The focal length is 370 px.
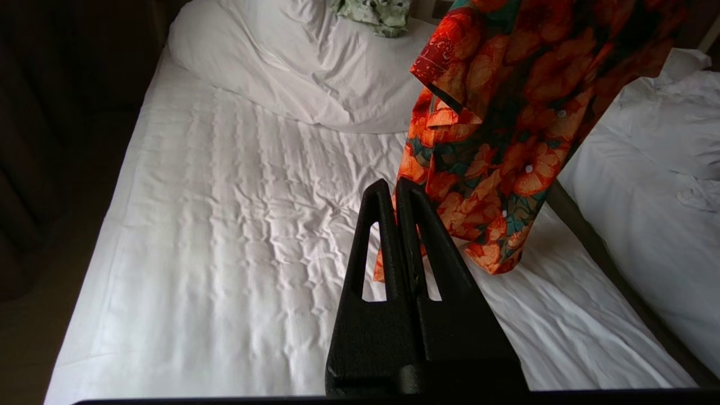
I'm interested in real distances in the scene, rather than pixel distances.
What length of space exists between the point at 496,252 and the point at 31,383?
127.3 centimetres

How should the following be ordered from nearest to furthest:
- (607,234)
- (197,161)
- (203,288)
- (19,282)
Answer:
1. (203,288)
2. (197,161)
3. (19,282)
4. (607,234)

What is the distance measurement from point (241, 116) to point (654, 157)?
59.15 inches

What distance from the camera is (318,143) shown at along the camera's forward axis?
1105 millimetres

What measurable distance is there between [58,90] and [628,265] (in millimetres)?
2389

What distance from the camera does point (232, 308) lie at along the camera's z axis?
0.67 m

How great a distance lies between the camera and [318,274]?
0.77m

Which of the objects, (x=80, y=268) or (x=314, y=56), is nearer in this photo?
(x=314, y=56)

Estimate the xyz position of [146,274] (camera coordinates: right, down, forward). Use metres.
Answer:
(-0.405, 0.130, 0.690)

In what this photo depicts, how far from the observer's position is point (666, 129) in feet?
4.29

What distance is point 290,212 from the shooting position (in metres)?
0.88

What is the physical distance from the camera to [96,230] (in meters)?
1.38

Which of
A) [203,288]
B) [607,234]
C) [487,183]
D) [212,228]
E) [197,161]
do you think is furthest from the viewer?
[607,234]

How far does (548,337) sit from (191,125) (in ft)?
3.44

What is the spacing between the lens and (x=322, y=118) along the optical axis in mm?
1128

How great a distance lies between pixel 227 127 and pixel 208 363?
700 millimetres

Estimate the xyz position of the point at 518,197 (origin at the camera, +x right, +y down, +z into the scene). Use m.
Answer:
(0.270, -0.015, 0.612)

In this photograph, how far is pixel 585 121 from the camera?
1.724ft

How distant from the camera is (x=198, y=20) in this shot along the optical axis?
1.17 m

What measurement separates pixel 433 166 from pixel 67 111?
5.809 feet

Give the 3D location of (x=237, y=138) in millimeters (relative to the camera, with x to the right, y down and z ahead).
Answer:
(-351, -197, 1046)

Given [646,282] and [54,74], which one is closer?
[646,282]

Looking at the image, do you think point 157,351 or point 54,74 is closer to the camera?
point 157,351
